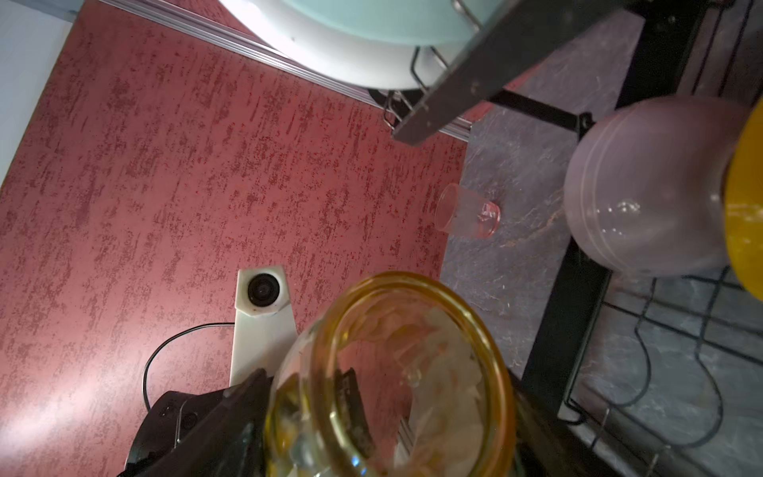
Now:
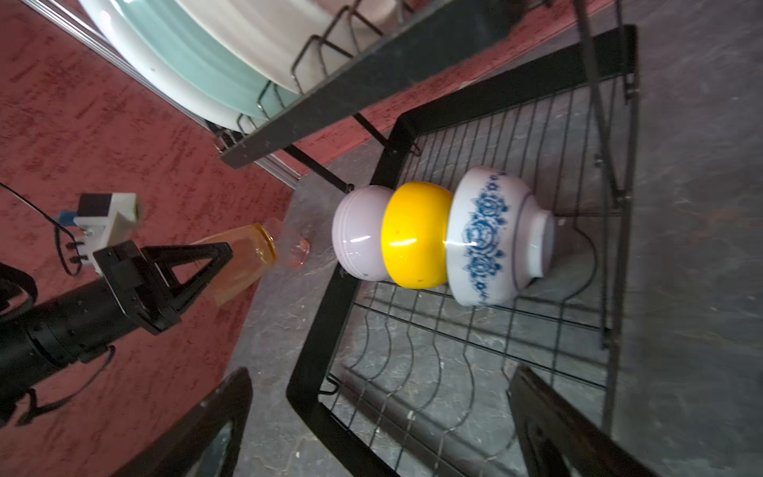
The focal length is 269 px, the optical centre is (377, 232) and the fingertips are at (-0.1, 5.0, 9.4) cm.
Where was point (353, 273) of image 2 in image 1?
[611, 264]
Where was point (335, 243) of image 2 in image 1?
[572, 218]
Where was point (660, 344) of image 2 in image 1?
out of view
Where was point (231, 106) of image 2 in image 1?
[404, 40]
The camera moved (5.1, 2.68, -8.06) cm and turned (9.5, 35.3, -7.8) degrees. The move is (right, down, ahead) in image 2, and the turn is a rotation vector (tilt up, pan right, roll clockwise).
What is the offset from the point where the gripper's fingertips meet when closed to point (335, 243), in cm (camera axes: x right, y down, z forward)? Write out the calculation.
Same point in image 1: (572, 218)
Lens distortion: small
Without the rotation = (572, 218) rotated by (-9.5, -35.3, 7.8) degrees = (378, 274)
Shift in x = 378 − 335 = 43 px
Pixels from centre = 378 − 377 = 1 px
Depth = (focal length × move right − pixels from centre × move ahead) ÷ shift = (269 × 5.1 − 1 × (-8.06)) ÷ 43 = (1371.9 − (-8.06)) ÷ 43 = 1379.96 ÷ 43 = 32.1 cm
Right of the camera = (x − centre x) × depth ÷ focal length = (335 − 377) × 32.1 ÷ 269 = -5.0 cm
Down from the camera = (y − centre y) × depth ÷ focal length = (243 − 232) × 32.1 ÷ 269 = 1.3 cm
From the fingertips = (right, down, depth) − fingertips = (-5.0, 1.3, 32.1) − (-0.1, 5.0, 9.4) = (-4.9, -3.7, 22.7) cm
Would the fingertips close on that exact spot? no
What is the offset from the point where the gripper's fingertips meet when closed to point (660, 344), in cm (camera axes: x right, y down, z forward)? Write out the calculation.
Same point in image 1: out of view, so can't triangulate
Depth ≈ 18.6 cm
Right of the camera ≈ 19.7 cm
Down from the camera ≈ 7.4 cm
From the fingertips = (right, down, depth) − fingertips = (19.7, 7.4, 18.6) − (-0.1, 5.0, 9.4) = (19.8, 2.4, 9.2) cm
Would the fingertips close on that exact spot? no
